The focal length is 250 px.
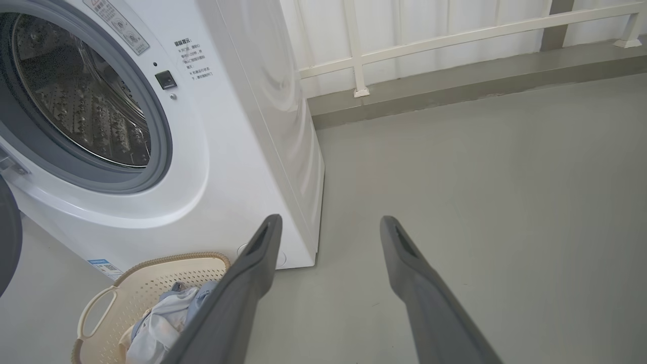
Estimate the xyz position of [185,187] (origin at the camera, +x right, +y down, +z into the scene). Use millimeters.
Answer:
(-243, 11, 447)

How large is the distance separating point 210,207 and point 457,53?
1.228m

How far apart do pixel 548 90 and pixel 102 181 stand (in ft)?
4.537

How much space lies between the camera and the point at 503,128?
0.808 metres

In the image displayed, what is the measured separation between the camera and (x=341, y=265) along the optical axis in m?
0.565

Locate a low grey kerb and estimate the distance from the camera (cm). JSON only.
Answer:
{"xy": [455, 86], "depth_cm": 98.6}

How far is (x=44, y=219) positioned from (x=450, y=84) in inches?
51.35

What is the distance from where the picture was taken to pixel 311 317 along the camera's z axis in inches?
19.26

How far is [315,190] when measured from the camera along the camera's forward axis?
67.6 centimetres

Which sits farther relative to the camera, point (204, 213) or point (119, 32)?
point (204, 213)

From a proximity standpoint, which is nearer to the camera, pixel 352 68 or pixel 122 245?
pixel 122 245

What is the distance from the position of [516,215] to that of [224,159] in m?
0.610

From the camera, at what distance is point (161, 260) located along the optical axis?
20.92 inches

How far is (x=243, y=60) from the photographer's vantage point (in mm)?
347

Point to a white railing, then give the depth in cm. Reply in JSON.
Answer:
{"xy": [355, 51], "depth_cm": 102.8}

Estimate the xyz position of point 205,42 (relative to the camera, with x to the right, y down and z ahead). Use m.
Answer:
(-0.135, -0.161, 0.288)

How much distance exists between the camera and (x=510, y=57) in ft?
3.561

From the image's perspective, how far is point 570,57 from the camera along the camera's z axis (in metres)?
0.923

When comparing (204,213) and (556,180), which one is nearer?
(204,213)
